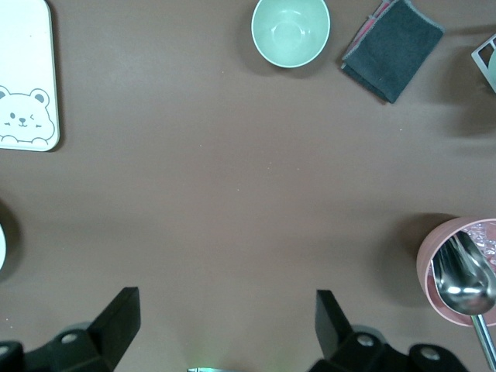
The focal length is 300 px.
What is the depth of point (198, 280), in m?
0.60
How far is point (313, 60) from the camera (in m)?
0.51
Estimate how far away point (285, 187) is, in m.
0.56
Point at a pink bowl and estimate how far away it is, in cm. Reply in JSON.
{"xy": [431, 244], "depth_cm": 50.3}
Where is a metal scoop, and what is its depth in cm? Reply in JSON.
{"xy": [463, 275], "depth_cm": 51.6}
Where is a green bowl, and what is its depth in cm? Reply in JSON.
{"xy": [290, 29], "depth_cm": 48.9}
